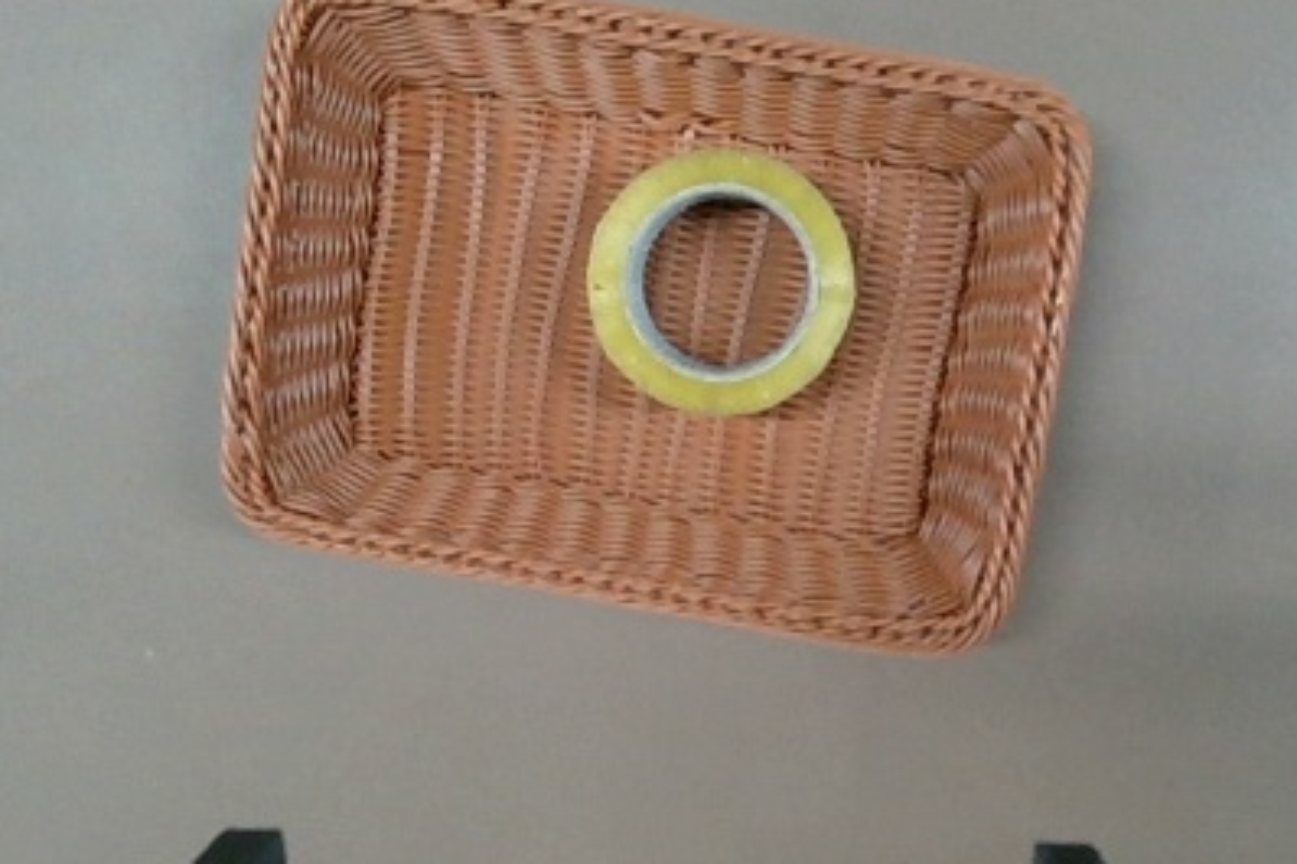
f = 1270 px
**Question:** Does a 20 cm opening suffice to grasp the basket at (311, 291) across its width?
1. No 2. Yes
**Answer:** 1

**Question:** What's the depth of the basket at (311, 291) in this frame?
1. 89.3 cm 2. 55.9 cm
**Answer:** 2

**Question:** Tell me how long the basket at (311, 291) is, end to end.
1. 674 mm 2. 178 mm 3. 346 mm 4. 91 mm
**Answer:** 3

